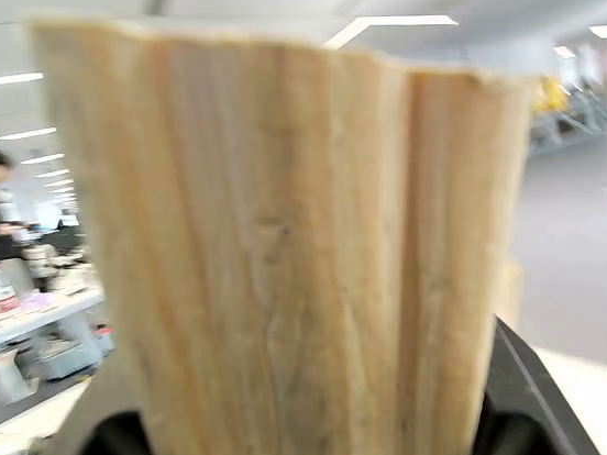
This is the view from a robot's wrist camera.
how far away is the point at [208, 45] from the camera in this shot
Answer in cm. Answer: 4.2cm
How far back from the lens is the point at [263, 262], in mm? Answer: 47mm
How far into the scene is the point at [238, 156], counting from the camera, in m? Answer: 0.044m
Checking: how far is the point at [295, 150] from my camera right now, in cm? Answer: 4.4cm
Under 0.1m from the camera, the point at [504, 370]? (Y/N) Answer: Y
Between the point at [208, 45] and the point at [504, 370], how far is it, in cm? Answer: 7.0cm
